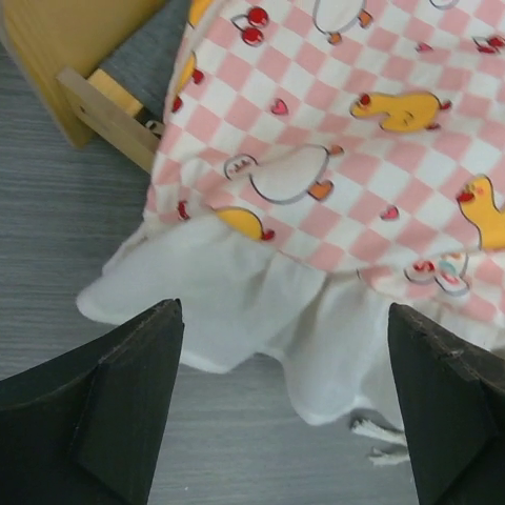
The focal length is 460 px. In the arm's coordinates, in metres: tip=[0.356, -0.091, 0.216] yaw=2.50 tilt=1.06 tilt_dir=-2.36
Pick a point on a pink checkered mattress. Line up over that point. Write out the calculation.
Pink checkered mattress: at (450, 157)
Going straight down, the gripper lands at: (241, 319)
Offset right in the image ≈ 0.093 m
Offset up in the image ≈ 0.077 m
Image right, in the arm's axes = (cos(yaw), sin(yaw)) = (cos(2.50), sin(2.50)) = (-0.801, 0.598)
Image up, in the arm's axes = (-sin(yaw), cos(yaw)) = (-0.598, -0.801)
Move = offset right · image right + offset up · image up = 0.093 · (-0.801, 0.598) + 0.077 · (-0.598, -0.801) = (-0.121, -0.006) m
Target = tip + move = (0.356, -0.091) + (-0.121, -0.006) = (0.235, -0.097) m
Length of the move = √((-0.121)² + (-0.006)²) = 0.121 m
Lined up before moving (within 0.02 m)? 0.121 ≥ 0.02, so no
